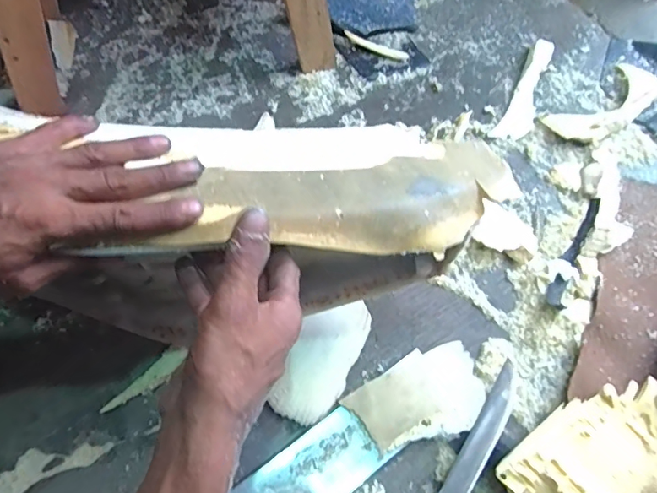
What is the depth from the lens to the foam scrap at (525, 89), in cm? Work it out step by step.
Edges: (551, 42), (504, 139)
True span across the line of sight ~ 17.1 cm
Span in pixels = sqrt((551 - 504)**2 + (139 - 42)**2) = 108 px
Focal length ~ 490 px
Depth = focal length * true span / span in pixels = 490 * 17.1 / 108 = 77.6 cm
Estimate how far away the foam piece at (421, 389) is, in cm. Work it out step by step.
Edges: (368, 432), (473, 362)
True span across the line of sight ~ 14.1 cm
Span in pixels = sqrt((473 - 368)**2 + (432 - 362)**2) = 126 px
Depth = focal length * true span / span in pixels = 490 * 14.1 / 126 = 54.8 cm
